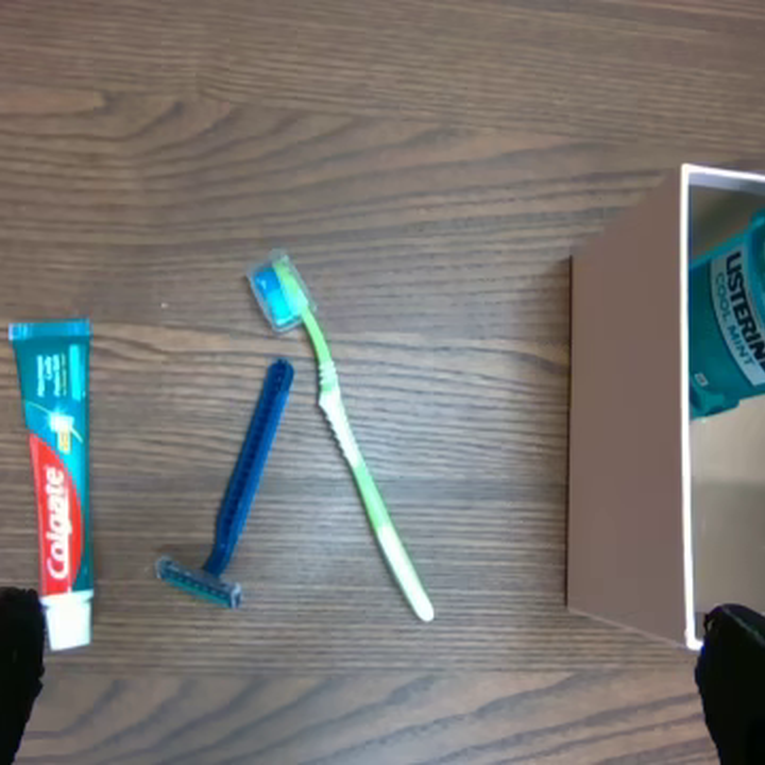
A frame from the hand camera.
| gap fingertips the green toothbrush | 25.5 centimetres |
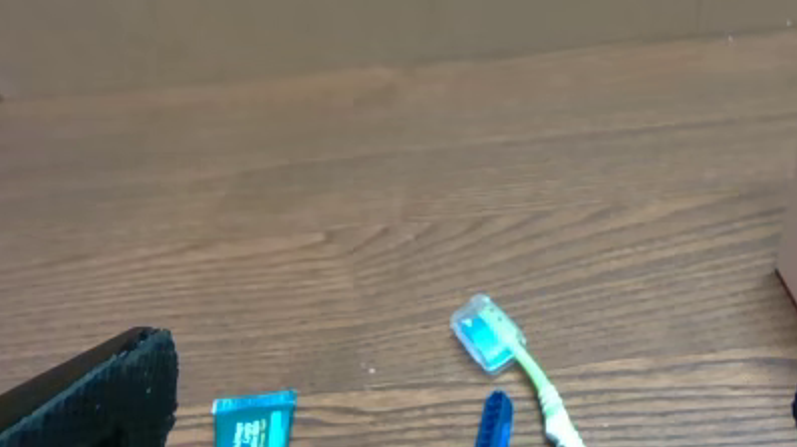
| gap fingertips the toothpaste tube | 22.5 centimetres |
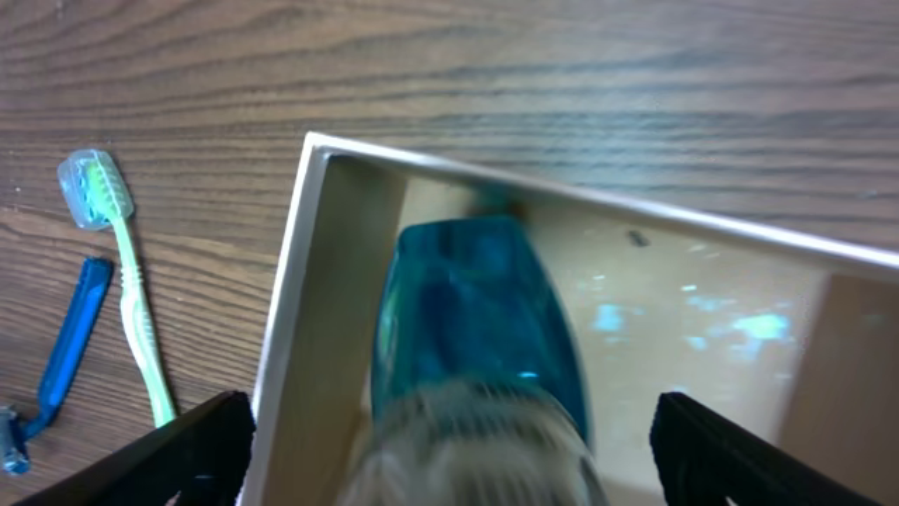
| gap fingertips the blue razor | 24.4 centimetres |
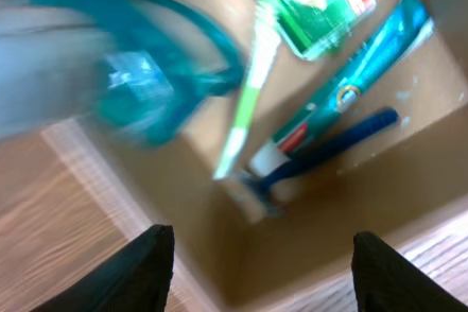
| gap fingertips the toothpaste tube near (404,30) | 17.3 centimetres |
